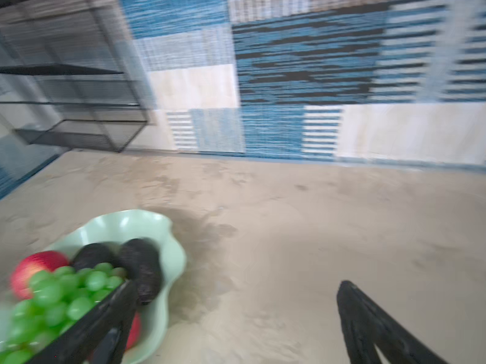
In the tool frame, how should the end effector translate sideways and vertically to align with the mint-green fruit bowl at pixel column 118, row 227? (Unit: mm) Move the gripper 189 millimetres left and 132 millimetres down.
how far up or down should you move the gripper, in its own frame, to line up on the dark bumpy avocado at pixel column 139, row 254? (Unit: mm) The up/down move of the end effector in its own frame that lines it up with the dark bumpy avocado at pixel column 139, row 254 is 130 millimetres down.
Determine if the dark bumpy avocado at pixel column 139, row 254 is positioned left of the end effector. yes
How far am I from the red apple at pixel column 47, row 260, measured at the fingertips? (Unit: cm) Roughly 29.7 centimetres.
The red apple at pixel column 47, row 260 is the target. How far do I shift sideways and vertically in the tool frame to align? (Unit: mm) Aligning the claw with the red apple at pixel column 47, row 260 in the end effector's frame takes 239 millimetres left and 119 millimetres down.
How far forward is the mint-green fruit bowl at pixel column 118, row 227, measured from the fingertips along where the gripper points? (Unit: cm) 20.8 centimetres ahead.
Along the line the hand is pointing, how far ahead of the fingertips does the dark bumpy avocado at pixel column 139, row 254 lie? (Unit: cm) Approx. 15.1 centimetres.
